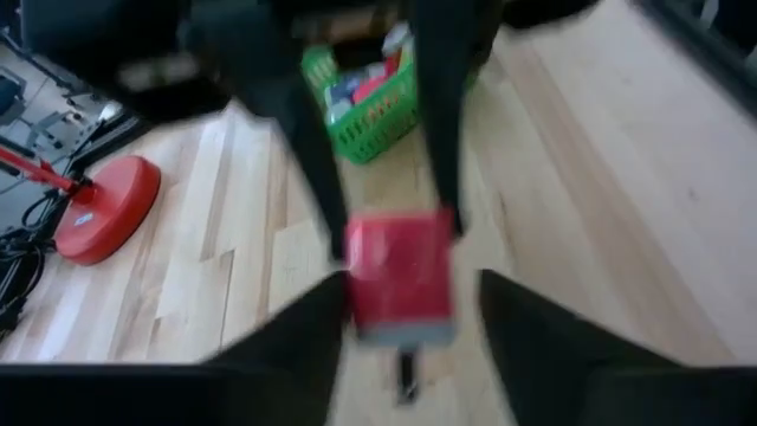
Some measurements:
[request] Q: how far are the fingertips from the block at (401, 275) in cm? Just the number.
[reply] 1.8
